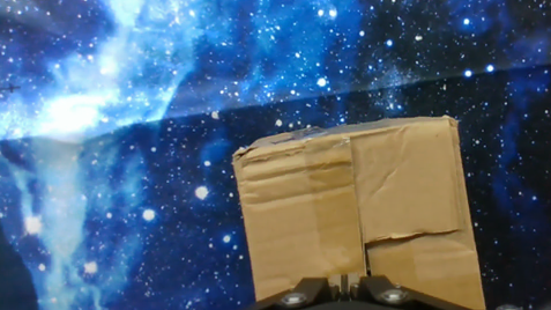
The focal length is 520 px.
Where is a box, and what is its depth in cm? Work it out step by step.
Location: (354, 198)
Endpoints: (247, 238), (467, 210)
Span in pixels = sqrt((467 - 247)^2 + (238 - 210)^2) = 222 px
Physical span: about 10.8 cm
Distance = focal length * physical span / span in pixels = 520 * 10.8 / 222 = 25.3 cm
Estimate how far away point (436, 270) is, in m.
0.264
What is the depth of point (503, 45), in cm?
40.5
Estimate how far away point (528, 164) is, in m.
0.415
